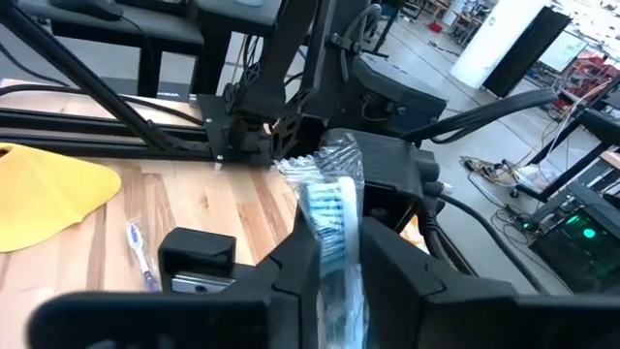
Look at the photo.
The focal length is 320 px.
1. Measure how far the blue-bristled toothbrush at x=134, y=236 is from the gripper's fingertips. (in inches) Number only.
14.2
